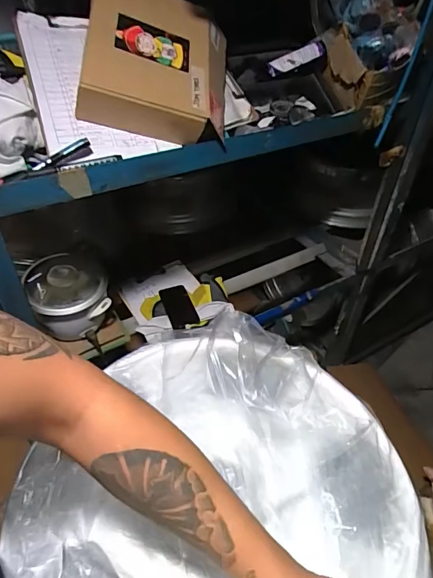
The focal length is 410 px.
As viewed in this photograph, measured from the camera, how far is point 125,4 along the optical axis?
2.348ft

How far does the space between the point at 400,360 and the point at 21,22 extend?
210.8cm

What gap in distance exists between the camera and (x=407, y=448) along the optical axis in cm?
161.0

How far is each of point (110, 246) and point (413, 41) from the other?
95.8cm

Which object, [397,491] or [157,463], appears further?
[397,491]

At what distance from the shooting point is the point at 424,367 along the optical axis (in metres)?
2.110

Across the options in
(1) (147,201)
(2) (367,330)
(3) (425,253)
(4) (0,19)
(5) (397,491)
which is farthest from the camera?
(3) (425,253)

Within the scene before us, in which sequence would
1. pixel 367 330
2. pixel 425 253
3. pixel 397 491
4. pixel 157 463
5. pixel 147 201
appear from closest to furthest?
pixel 157 463 < pixel 397 491 < pixel 147 201 < pixel 367 330 < pixel 425 253

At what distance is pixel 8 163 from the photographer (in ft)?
2.157

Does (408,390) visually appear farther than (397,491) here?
Yes

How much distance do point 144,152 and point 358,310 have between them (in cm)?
116.2

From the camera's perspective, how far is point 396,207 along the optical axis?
1.260 metres

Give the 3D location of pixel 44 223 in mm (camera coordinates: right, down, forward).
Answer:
(-509, -194, 1213)

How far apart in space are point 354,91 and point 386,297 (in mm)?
1199

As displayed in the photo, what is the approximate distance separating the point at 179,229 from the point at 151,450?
4.318ft

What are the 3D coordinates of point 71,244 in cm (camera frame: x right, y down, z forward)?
(-45.6, -14.0, 129.2)

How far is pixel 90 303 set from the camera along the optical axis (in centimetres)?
98.8

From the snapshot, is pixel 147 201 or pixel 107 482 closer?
pixel 107 482

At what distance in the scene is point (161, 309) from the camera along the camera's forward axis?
1.191 meters

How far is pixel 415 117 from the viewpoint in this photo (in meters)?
1.031

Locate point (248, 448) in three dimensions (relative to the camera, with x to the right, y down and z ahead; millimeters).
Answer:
(42, 205, 531)

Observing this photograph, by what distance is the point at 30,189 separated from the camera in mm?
625

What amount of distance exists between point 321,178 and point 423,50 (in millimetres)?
676
